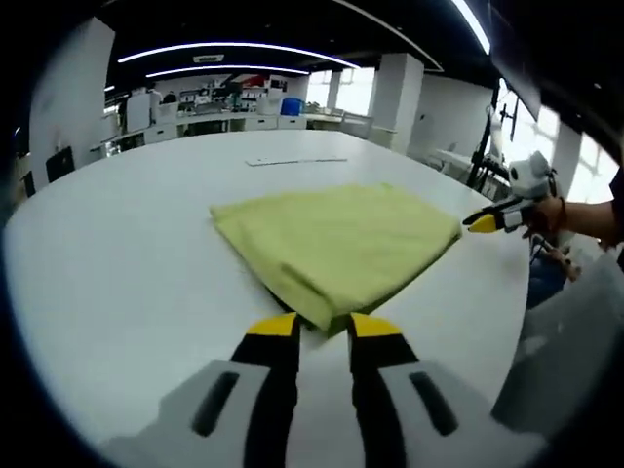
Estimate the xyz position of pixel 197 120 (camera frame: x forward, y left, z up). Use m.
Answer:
(1.759, 1.383, 1.234)

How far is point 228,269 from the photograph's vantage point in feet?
0.619

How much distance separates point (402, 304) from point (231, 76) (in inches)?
297.52

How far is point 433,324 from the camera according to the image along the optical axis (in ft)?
0.528

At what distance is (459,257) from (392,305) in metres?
0.164

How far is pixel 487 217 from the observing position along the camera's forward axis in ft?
0.838

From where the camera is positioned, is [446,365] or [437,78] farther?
[437,78]

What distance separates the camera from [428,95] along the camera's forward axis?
12.796 ft

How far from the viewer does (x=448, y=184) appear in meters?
0.608

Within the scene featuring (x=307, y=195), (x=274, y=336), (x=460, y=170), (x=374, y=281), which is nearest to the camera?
(x=274, y=336)

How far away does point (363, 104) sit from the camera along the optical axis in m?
4.998

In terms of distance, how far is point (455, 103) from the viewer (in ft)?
11.300

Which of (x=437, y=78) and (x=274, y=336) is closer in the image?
(x=274, y=336)

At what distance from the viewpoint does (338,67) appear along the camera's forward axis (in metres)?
5.171

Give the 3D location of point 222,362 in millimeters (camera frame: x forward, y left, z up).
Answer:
(62, 39, -52)

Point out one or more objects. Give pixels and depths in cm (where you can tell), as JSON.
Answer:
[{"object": "folded yellow-green cloth garment", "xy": [336, 244], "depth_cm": 24.3}, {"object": "thin pale strip", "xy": [295, 161], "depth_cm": 51.6}, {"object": "wide white bench", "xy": [127, 253]}]

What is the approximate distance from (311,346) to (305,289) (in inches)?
1.87

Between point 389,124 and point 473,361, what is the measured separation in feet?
15.143
